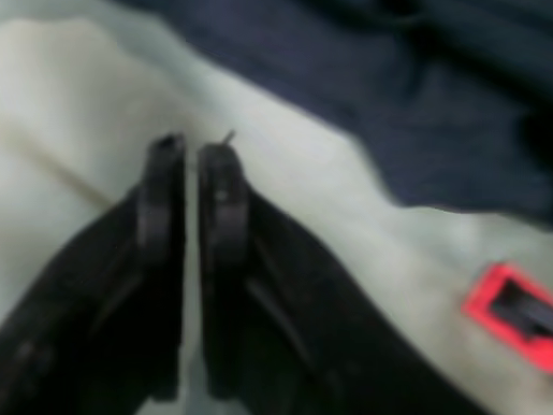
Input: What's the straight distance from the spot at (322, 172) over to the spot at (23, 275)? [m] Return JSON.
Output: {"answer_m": 0.089}
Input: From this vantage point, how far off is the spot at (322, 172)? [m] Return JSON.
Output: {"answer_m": 0.174}
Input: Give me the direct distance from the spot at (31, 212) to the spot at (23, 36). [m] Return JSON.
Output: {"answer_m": 0.049}
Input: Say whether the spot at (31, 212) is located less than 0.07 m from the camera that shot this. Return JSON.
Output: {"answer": false}
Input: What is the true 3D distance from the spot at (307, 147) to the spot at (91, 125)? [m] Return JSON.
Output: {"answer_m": 0.062}
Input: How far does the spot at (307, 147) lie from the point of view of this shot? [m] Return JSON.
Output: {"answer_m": 0.174}
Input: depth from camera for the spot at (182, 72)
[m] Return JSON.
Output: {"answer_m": 0.168}
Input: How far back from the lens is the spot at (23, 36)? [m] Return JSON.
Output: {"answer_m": 0.156}
